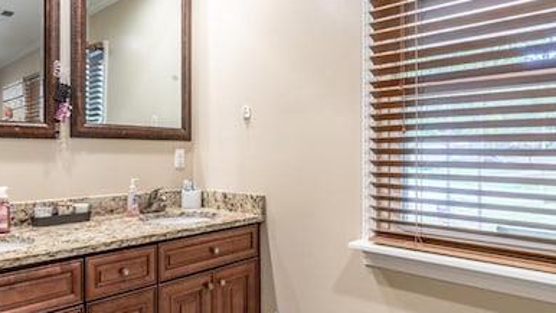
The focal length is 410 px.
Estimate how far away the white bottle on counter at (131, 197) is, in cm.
218.0
